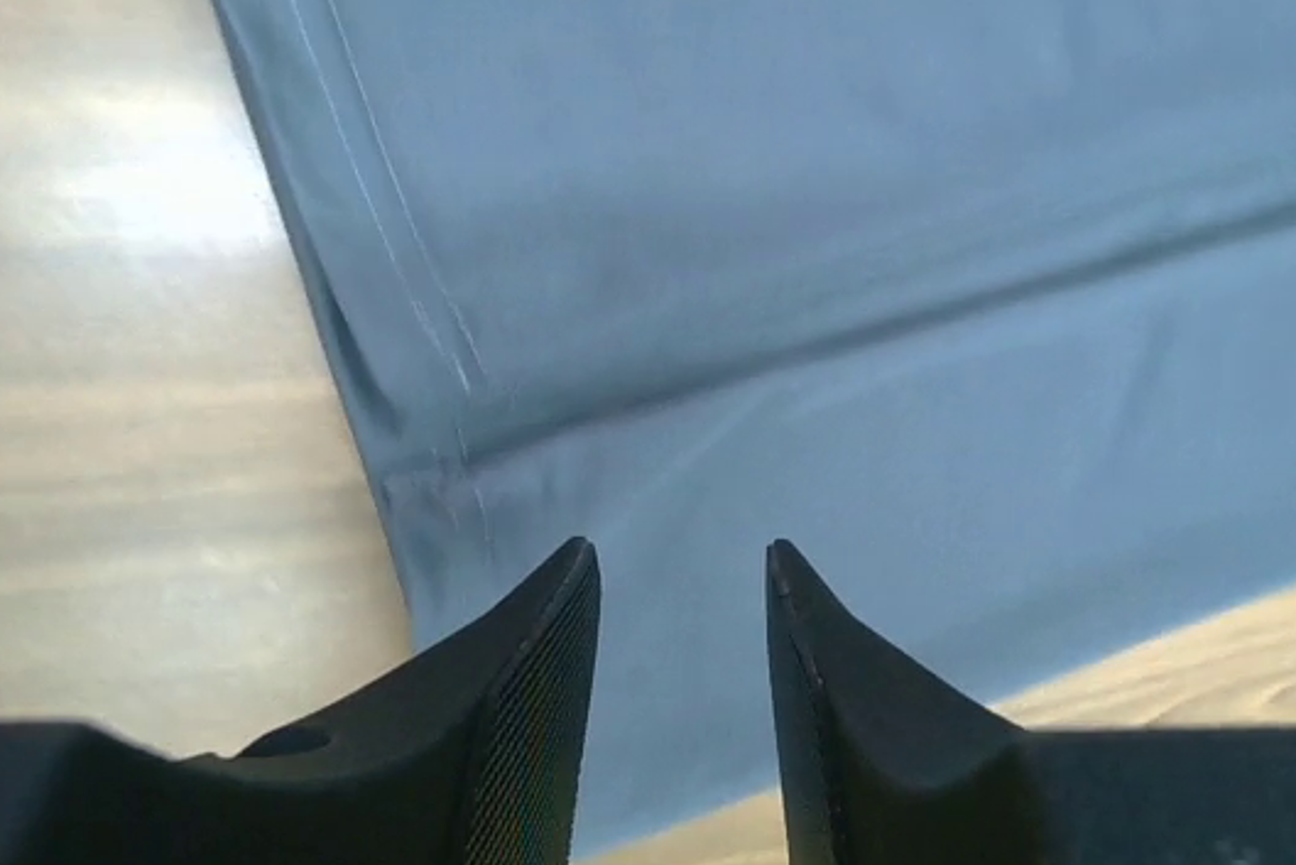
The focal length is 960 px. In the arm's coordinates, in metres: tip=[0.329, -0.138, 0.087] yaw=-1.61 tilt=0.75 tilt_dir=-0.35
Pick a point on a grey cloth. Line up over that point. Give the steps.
Grey cloth: pixel (981, 219)
Going straight down, the gripper lands at: (600, 470)
Offset right in the image ≈ 0.094 m
Offset up in the image ≈ 0.058 m
Image right, in the arm's axes = (cos(yaw), sin(yaw)) = (cos(-1.61), sin(-1.61)) = (-0.039, -0.999)
Image up, in the arm's axes = (-sin(yaw), cos(yaw)) = (0.999, -0.039)
Move = offset right · image right + offset up · image up = 0.094 · (-0.039, -0.999) + 0.058 · (0.999, -0.039) = (0.054, -0.096) m
Goal = tip + move = (0.329, -0.138) + (0.054, -0.096) = (0.383, -0.234) m
Length of the move = √(0.054² + (-0.096)²) = 0.110 m
Lined up already (within 0.02 m)? 0.110 ≥ 0.02, so no
